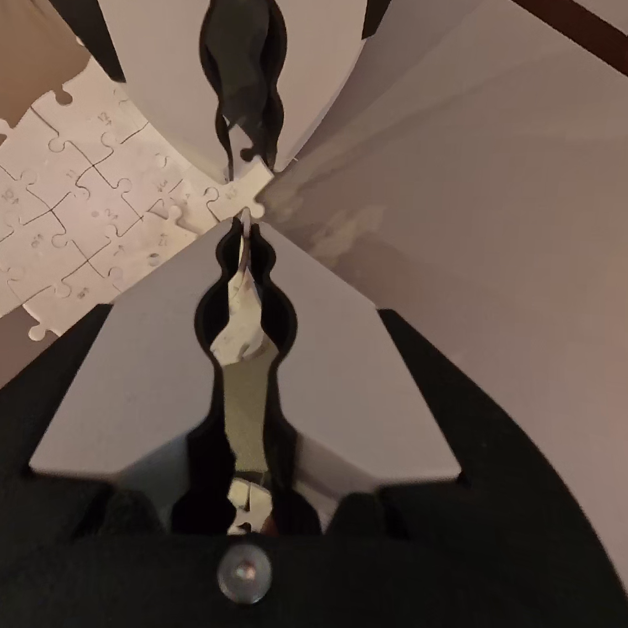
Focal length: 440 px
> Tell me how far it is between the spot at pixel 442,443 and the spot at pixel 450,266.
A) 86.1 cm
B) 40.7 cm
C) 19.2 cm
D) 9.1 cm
D
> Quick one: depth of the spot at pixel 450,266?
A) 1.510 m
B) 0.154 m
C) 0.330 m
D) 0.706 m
B
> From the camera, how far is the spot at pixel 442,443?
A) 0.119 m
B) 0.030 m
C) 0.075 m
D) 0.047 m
C
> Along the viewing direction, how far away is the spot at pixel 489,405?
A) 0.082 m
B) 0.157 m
A
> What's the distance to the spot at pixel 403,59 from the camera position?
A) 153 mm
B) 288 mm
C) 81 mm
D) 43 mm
A
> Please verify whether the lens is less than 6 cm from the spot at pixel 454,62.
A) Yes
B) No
B
